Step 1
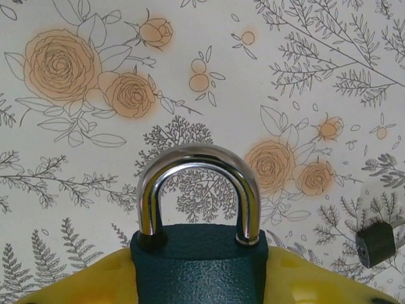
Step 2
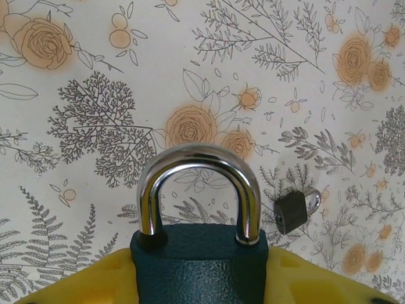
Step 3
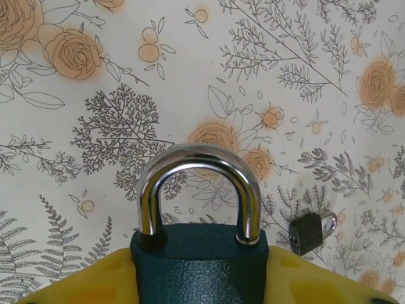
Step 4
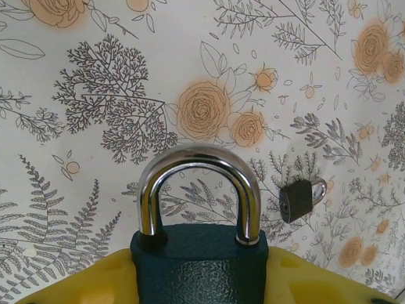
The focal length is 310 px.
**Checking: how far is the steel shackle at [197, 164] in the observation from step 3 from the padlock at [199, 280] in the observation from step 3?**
30 millimetres

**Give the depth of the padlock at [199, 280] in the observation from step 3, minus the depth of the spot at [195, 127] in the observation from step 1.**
-120 millimetres

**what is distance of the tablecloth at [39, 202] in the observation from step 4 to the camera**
175 millimetres

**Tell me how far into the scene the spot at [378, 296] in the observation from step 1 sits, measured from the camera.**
62 millimetres

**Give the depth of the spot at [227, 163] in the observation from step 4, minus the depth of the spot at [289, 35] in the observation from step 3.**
-152 millimetres

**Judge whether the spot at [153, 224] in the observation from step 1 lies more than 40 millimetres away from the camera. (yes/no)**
yes

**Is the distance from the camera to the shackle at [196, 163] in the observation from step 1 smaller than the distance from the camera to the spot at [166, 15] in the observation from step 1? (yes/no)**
yes

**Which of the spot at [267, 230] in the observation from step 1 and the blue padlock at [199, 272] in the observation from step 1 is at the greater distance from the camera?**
the spot at [267, 230] in the observation from step 1

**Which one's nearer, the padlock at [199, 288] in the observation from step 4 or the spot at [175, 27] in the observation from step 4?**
the padlock at [199, 288] in the observation from step 4

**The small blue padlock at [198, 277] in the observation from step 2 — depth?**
79 millimetres

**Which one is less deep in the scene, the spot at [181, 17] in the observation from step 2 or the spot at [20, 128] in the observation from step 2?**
the spot at [20, 128] in the observation from step 2

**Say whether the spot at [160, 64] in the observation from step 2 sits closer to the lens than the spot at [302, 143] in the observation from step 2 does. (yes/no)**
yes

